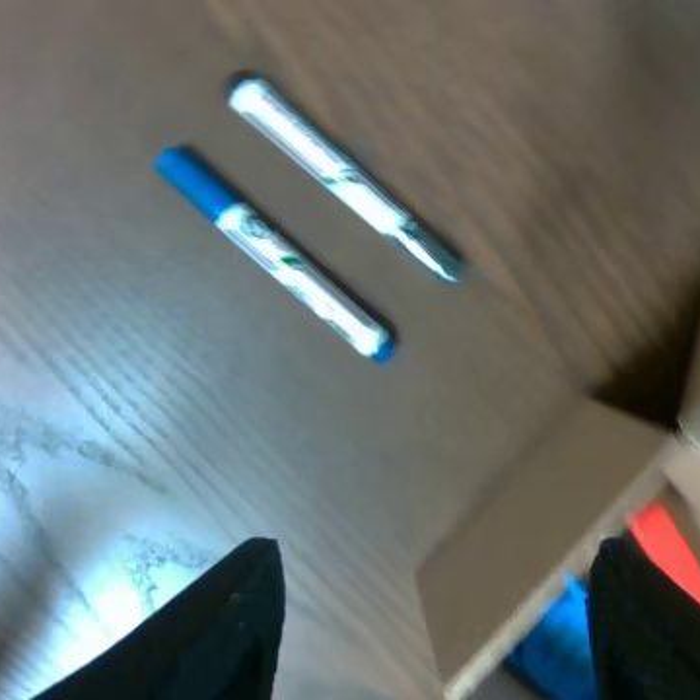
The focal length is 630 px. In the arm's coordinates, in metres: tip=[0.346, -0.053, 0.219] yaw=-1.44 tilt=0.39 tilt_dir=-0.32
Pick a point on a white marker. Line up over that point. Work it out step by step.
White marker: pixel (255, 100)
Going straight down, the gripper lands at: (347, 371)
Gap right in the image ~ -0.042 m
Gap up in the image ~ 0.127 m
Image right, in the arm's axes = (cos(yaw), sin(yaw)) = (cos(-1.44), sin(-1.44)) = (0.130, -0.991)
Image up, in the arm's axes = (-sin(yaw), cos(yaw)) = (0.991, 0.130)
Move = gap right * image right + gap up * image up = -0.042 * (0.130, -0.991) + 0.127 * (0.991, 0.130) = (0.120, 0.058) m
New position = tip + move = (0.346, -0.053) + (0.120, 0.058) = (0.466, 0.005) m
Length of the move = sqrt(0.120**2 + 0.058**2) = 0.133 m
Lined up before moving (within 0.02 m)? 0.133 >= 0.02, so no
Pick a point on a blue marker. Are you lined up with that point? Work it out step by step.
Blue marker: pixel (185, 172)
Going straight down, the gripper lands at: (347, 371)
Gap right in the image ~ -0.073 m
Gap up in the image ~ 0.094 m
Image right, in the arm's axes = (cos(yaw), sin(yaw)) = (cos(-1.44), sin(-1.44)) = (0.130, -0.991)
Image up, in the arm's axes = (-sin(yaw), cos(yaw)) = (0.991, 0.130)
Move = gap right * image right + gap up * image up = -0.073 * (0.130, -0.991) + 0.094 * (0.991, 0.130) = (0.084, 0.085) m
New position = tip + move = (0.346, -0.053) + (0.084, 0.085) = (0.430, 0.032) m
Length of the move = sqrt(0.084**2 + 0.085**2) = 0.120 m
Lined up (within 0.02 m)? 0.120 >= 0.02, so no
